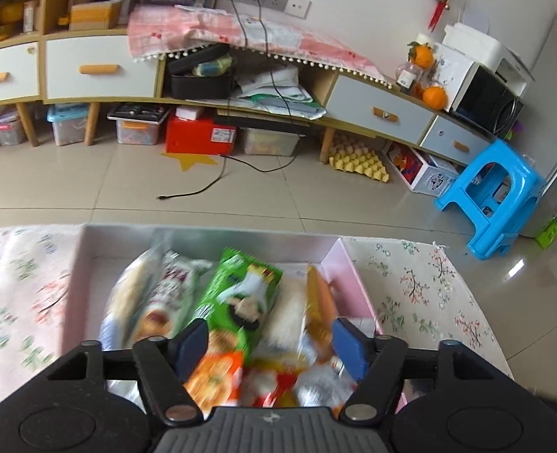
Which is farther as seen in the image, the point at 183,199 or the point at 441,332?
the point at 183,199

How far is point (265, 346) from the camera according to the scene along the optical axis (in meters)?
0.21

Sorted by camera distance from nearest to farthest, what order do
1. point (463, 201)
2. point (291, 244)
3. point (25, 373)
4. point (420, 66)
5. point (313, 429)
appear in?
point (313, 429) → point (25, 373) → point (291, 244) → point (420, 66) → point (463, 201)

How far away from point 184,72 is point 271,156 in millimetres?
441

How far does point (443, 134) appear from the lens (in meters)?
1.12

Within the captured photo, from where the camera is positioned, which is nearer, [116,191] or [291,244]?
[291,244]

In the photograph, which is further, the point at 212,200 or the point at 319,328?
the point at 212,200

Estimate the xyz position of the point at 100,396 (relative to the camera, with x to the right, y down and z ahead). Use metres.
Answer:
(-0.042, 0.039, 0.054)

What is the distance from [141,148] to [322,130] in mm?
680

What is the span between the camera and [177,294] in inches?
8.41

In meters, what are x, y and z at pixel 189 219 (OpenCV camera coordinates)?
(-0.230, -0.020, 0.768)

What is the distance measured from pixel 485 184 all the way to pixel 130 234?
162.0cm

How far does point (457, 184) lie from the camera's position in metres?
1.19

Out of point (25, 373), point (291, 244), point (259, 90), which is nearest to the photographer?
point (25, 373)

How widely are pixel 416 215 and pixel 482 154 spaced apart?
437mm

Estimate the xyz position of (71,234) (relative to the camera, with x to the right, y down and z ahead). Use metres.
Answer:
(-0.204, 0.004, 0.250)

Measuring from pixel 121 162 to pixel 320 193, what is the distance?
0.66 meters

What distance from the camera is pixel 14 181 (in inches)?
25.94

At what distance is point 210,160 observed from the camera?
3.196 feet

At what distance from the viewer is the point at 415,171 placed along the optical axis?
126.7cm

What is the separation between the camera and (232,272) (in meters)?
0.23

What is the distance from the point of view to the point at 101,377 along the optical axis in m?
0.06

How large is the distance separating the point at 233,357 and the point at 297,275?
14.3 cm
